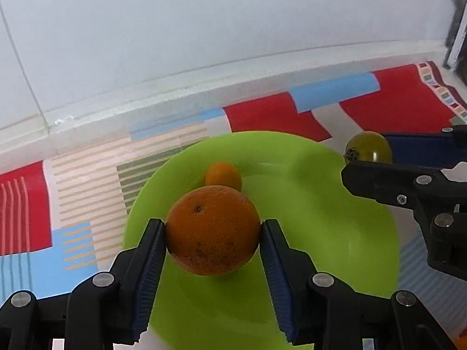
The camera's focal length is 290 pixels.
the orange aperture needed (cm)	3.8
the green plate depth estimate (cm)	21.0
